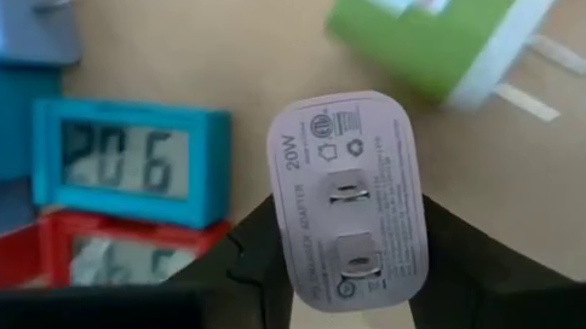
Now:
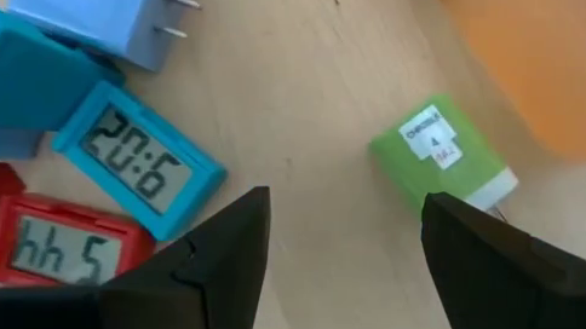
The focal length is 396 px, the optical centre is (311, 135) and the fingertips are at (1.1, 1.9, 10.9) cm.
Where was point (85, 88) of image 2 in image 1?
[24, 113]
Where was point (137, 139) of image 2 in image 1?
[114, 138]
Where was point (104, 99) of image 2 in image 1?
[53, 119]
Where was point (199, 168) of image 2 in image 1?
[190, 124]
